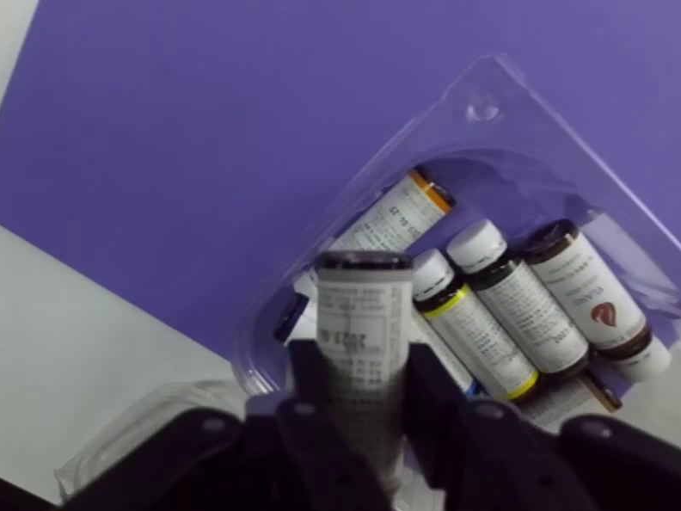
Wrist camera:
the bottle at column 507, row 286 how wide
About 23 mm

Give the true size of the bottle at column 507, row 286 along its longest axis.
About 81 mm

